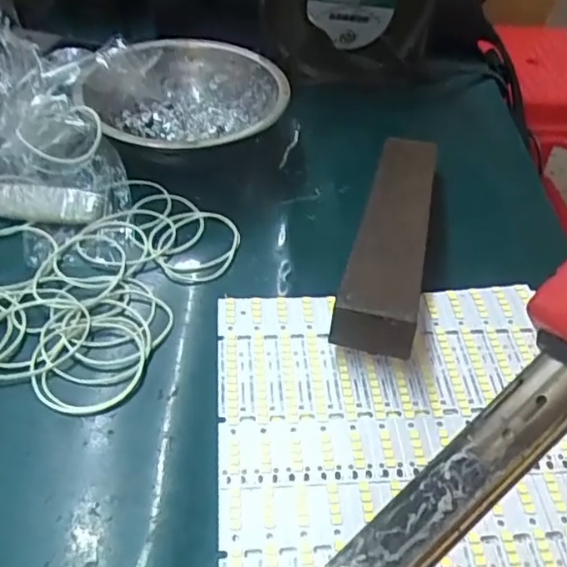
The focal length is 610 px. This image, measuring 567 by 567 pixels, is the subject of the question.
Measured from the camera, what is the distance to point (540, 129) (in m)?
0.977

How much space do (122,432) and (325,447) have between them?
8.8cm

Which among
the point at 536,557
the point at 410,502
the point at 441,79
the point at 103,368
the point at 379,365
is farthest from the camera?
the point at 441,79

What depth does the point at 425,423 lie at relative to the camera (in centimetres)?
22.7

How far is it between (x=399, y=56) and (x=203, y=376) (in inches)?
11.57

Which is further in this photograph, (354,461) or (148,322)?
(148,322)

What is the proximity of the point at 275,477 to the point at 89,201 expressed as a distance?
0.197 meters

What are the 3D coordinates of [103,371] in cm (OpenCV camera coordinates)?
(-8.0, 3.9, 27.2)

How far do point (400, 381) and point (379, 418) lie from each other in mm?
19

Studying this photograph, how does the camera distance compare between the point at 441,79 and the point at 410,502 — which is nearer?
the point at 410,502

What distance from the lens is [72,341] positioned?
0.916ft

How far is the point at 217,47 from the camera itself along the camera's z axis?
409 mm

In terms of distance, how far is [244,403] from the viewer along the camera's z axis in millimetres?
228

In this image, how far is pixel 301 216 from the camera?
1.157 ft

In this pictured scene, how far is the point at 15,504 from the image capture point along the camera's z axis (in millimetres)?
230

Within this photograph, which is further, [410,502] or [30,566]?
[30,566]

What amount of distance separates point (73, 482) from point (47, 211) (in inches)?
6.21

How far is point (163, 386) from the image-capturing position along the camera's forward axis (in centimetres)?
26.6

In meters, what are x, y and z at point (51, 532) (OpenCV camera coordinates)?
(-0.085, 0.091, 0.223)

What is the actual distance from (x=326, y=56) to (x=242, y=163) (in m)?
0.125

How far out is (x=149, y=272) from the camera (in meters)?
0.314

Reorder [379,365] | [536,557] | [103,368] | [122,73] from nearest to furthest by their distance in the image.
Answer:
1. [536,557]
2. [379,365]
3. [103,368]
4. [122,73]

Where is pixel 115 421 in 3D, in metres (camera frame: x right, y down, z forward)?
(-0.070, 0.058, 0.254)
